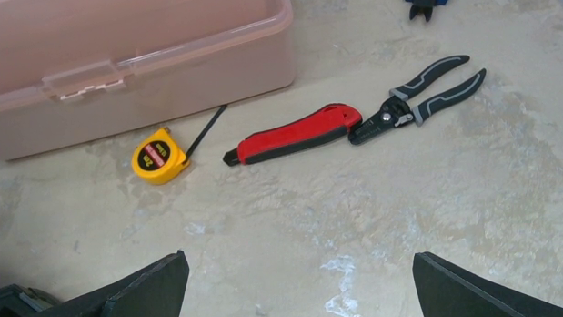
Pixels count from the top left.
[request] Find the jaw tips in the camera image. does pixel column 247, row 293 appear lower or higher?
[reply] Lower
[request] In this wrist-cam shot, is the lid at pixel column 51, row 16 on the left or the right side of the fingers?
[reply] Left
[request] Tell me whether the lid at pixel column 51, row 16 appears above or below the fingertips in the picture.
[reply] Above
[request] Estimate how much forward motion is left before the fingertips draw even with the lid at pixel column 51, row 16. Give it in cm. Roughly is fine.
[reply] Approx. 26 cm
